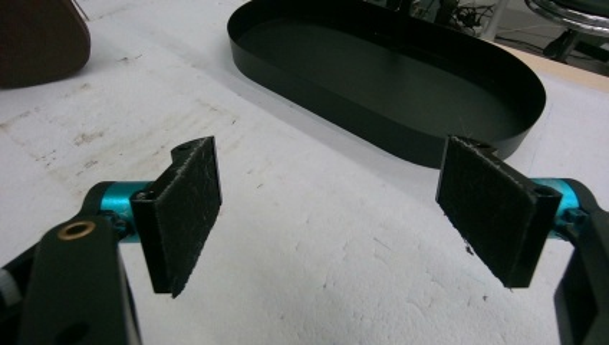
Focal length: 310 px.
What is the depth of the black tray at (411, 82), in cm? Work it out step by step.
True size ≈ 28.7 cm
Edge pixels: (229, 25), (527, 129)
Apparent size = √((527 - 229)² + (129 - 25)²) = 316 px
Distance = focal length · true size / apparent size = 310 · 28.7 / 316 = 28.2 cm
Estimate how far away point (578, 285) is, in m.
0.067
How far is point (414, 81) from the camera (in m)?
0.298
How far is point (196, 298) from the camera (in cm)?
16.7
